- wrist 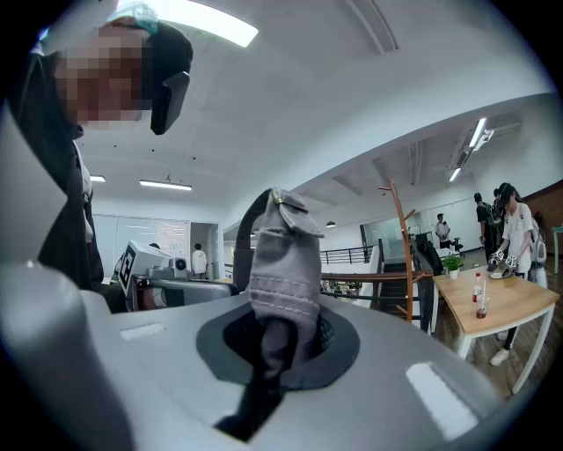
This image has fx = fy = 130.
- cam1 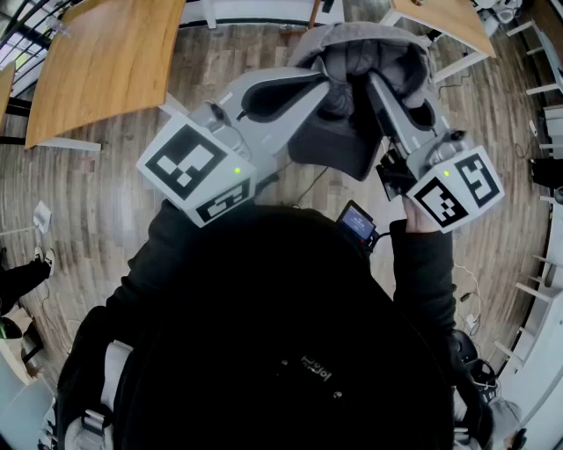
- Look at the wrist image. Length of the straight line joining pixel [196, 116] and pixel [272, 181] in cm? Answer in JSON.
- {"answer_cm": 209}
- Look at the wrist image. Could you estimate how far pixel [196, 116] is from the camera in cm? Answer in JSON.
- {"answer_cm": 191}
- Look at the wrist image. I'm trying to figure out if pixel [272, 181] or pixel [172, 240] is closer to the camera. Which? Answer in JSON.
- {"answer": "pixel [272, 181]"}
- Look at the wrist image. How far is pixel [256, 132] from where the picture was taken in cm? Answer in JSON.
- {"answer_cm": 259}
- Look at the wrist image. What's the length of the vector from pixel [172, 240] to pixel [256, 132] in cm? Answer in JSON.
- {"answer_cm": 389}
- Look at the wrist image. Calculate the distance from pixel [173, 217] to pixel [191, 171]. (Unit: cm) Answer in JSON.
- {"answer_cm": 158}
